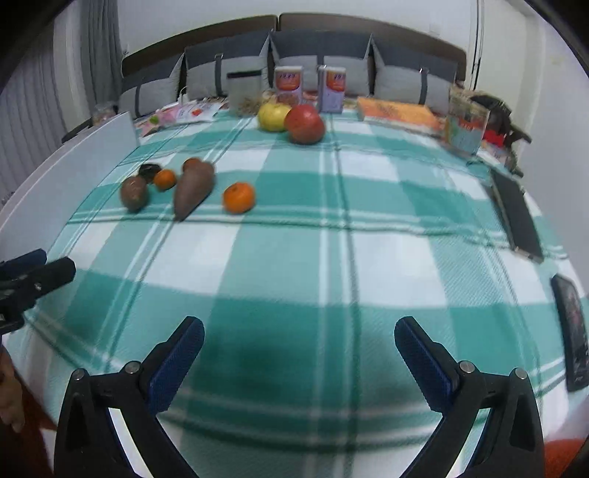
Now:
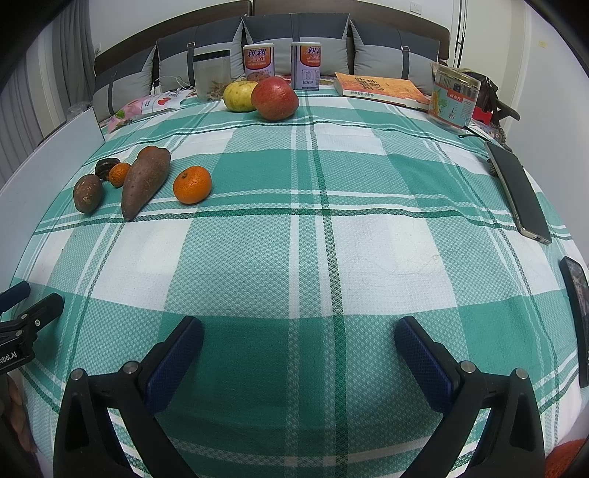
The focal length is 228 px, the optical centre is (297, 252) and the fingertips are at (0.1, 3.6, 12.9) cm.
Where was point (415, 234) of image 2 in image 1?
[418, 250]
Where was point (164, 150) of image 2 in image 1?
[209, 163]
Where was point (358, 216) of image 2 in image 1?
[373, 233]
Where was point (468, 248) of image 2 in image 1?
[462, 264]
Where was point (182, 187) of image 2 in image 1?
[231, 199]
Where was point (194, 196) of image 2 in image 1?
[241, 207]
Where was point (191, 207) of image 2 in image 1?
[237, 215]
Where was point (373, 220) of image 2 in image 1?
[385, 236]
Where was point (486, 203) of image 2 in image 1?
[484, 225]
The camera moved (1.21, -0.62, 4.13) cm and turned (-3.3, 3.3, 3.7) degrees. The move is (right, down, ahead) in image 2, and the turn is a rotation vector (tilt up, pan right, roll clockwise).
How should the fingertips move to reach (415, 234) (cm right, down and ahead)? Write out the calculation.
Same point in image 1: (418, 250)
Lens distortion: too large to triangulate
Depth by eye ≈ 14.8 cm
Right of the camera ≈ 8.5 cm
Down from the camera ≈ -1.3 cm
Offset = (right, down, depth) − fingertips = (8.5, -1.3, 14.8) − (0.1, 3.6, 12.9) = (8.4, -4.9, 1.9) cm
Would closing now pinch that exact spot? no
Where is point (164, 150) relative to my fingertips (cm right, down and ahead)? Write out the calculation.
Same point in image 1: (209, 163)
Lens distortion: too large to triangulate
Depth by eye ≈ 18.4 cm
Right of the camera ≈ -13.5 cm
Down from the camera ≈ -10.4 cm
Offset = (right, down, depth) − fingertips = (-13.5, -10.4, 18.4) − (0.1, 3.6, 12.9) = (-13.6, -14.0, 5.5) cm
Would closing now pinch that exact spot? no
